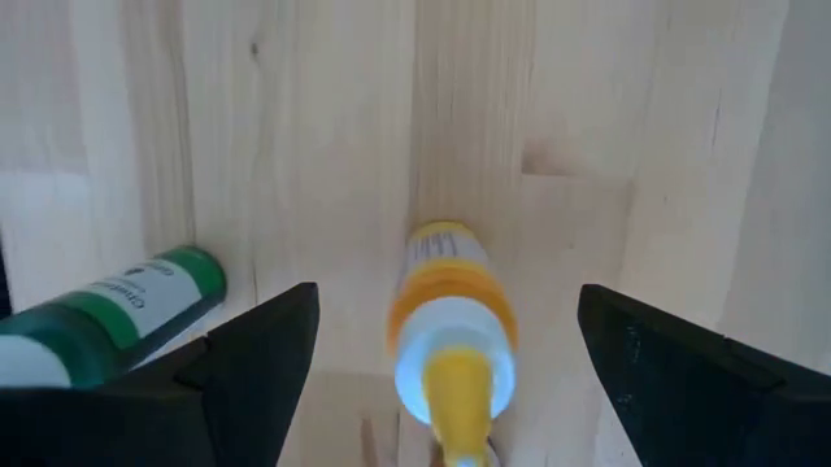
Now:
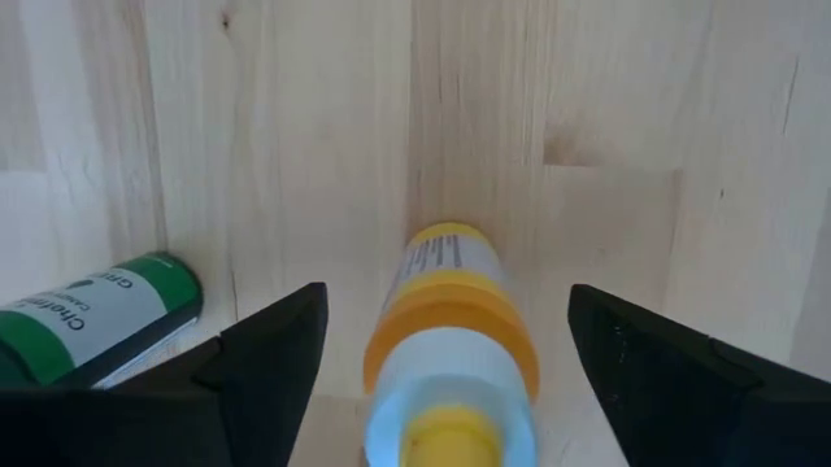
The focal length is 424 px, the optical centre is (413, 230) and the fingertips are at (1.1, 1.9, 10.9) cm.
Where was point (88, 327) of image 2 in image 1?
[147, 306]
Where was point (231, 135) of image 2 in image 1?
[256, 144]
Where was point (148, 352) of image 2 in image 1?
[187, 331]
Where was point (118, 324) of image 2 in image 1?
[167, 305]
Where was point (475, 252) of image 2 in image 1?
[468, 246]
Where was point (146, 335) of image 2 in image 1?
[187, 315]
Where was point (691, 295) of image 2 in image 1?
[642, 281]
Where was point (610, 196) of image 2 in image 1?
[576, 200]
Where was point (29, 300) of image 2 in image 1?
[99, 283]
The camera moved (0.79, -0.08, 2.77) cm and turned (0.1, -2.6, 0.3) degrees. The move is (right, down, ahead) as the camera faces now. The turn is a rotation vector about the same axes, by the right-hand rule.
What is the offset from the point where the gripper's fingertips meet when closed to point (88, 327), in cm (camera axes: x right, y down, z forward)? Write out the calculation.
Same point in image 1: (147, 306)
Lens distortion: small
Corrected for the turn = (147, 306) rotated by (-0.1, 2.6, -0.3) degrees = (173, 306)
Disparity in x = 173 - 88 = 85 px
Pixels from centre = 173 - 413 = -240 px
Depth = (focal length * move right - pixels from centre * move ahead) / disparity = (424 * 0.79 - (-240) * 2.77) / 85 = (334.96 - (-664.8)) / 85 = 999.76 / 85 = 11.8 cm
Right of the camera ≈ -9.2 cm
Down from the camera ≈ 2.7 cm
Offset = (right, down, depth) - fingertips = (-9.2, 2.7, 11.8) - (1.1, 1.9, 10.9) = (-10.3, 0.8, 0.9) cm
Would the fingertips close on that exact spot? no
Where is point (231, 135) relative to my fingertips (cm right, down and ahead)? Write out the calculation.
Same point in image 1: (256, 144)
Lens distortion: small
Corrected for the turn = (256, 144) rotated by (-0.1, 2.6, -0.3) degrees = (277, 147)
Disparity in x = 277 - 231 = 46 px
Pixels from centre = 277 - 413 = -136 px
Depth = (focal length * move right - pixels from centre * move ahead) / disparity = (424 * 0.79 - (-136) * 2.77) / 46 = (334.96 - (-376.72)) / 46 = 711.68 / 46 = 15.5 cm
Right of the camera = (x - centre x) * depth / focal length = (231 - 413) * 15.5 / 424 = -6.7 cm
Down from the camera = (y - centre y) * depth / focal length = (135 - 230) * 15.5 / 424 = -3.5 cm
Offset = (right, down, depth) - fingertips = (-6.7, -3.5, 15.5) - (1.1, 1.9, 10.9) = (-7.8, -5.4, 4.6) cm
Would the fingertips close on that exact spot? no
